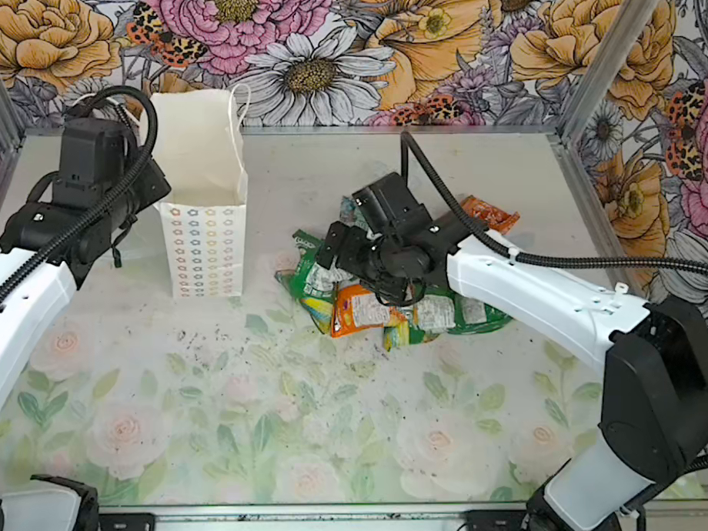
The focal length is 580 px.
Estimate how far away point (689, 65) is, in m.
0.932
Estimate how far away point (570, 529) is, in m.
0.639
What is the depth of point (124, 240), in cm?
68.4
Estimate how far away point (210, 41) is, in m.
1.104
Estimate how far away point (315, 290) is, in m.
0.918
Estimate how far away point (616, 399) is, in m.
0.470
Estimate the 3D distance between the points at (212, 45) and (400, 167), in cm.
44.8
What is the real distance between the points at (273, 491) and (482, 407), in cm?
33.3
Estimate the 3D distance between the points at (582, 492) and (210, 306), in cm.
57.5
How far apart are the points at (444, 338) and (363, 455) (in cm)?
22.9
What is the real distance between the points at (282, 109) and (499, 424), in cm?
70.9
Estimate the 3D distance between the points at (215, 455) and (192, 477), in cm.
4.2
